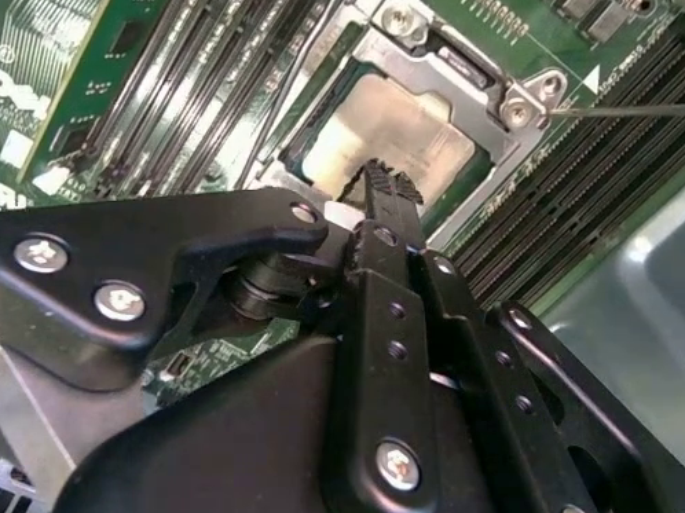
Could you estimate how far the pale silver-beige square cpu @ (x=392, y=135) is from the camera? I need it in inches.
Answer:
6.5 inches
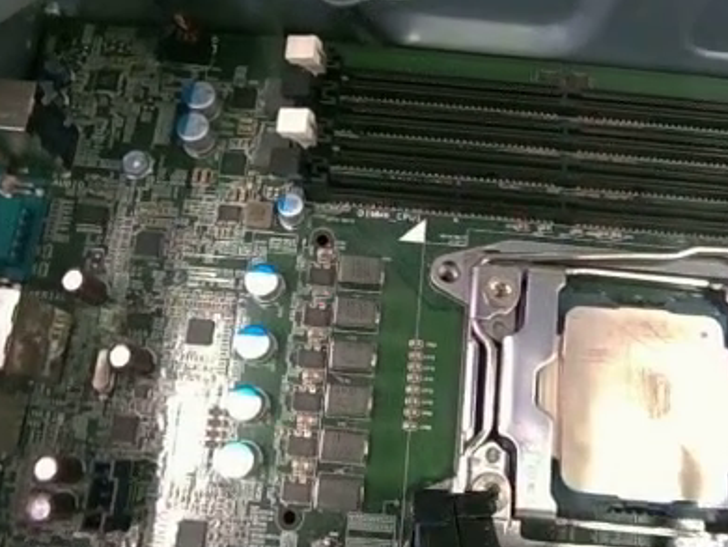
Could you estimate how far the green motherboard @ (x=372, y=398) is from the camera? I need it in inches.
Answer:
7.0 inches
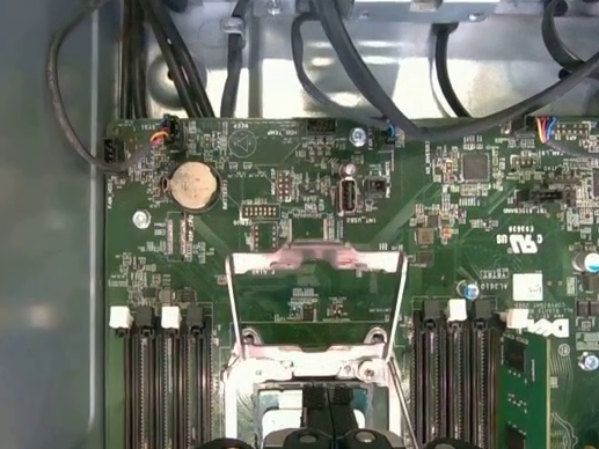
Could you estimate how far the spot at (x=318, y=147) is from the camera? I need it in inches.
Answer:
7.9 inches
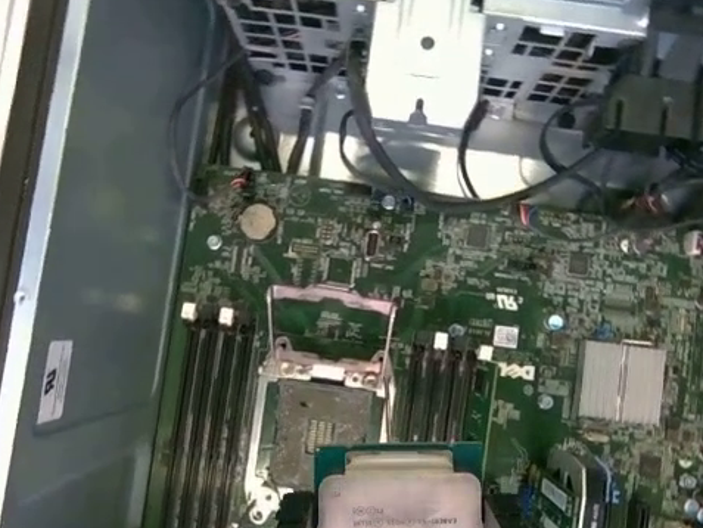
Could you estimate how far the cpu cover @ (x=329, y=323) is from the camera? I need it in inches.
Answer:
12.8 inches
